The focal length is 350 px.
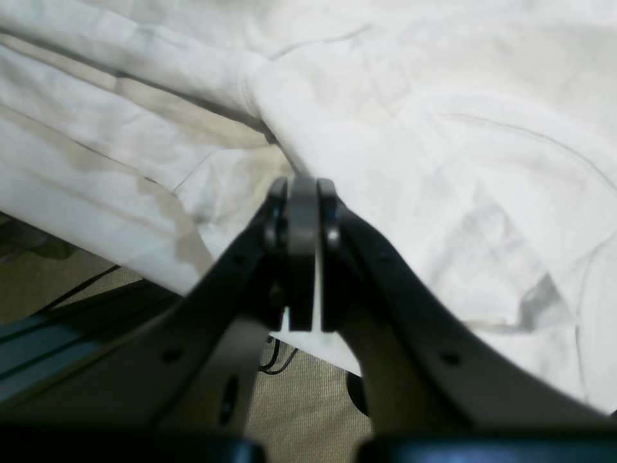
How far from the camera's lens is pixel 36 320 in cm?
26.2

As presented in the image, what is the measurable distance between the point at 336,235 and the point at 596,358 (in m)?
0.185

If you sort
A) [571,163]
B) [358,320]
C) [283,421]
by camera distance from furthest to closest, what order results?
[283,421] > [571,163] > [358,320]

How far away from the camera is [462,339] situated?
0.063m

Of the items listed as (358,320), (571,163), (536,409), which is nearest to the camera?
(536,409)

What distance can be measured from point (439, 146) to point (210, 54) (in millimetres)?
131

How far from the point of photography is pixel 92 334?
26.8cm

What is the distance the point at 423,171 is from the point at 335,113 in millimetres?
54

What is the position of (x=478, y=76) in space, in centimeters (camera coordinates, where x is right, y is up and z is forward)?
(8.9, 8.1, 18.3)

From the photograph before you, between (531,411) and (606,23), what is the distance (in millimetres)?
220

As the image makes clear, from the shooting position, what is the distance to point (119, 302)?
0.315 meters

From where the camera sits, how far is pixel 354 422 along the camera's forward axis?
1.016 m

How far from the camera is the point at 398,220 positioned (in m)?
0.177

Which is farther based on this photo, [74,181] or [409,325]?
[74,181]

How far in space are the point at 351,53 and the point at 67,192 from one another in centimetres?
19.3

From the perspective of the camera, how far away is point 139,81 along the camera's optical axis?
0.209 m

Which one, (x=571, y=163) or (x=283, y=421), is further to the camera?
(x=283, y=421)

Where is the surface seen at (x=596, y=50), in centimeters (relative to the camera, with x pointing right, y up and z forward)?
(14.7, 9.2, 17.7)

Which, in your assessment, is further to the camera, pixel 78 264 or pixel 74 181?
pixel 78 264

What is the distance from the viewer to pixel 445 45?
18.7 cm

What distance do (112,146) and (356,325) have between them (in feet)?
0.637

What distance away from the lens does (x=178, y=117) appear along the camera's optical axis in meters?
0.206

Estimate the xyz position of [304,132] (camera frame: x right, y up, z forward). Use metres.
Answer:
(-0.002, 0.051, 0.180)
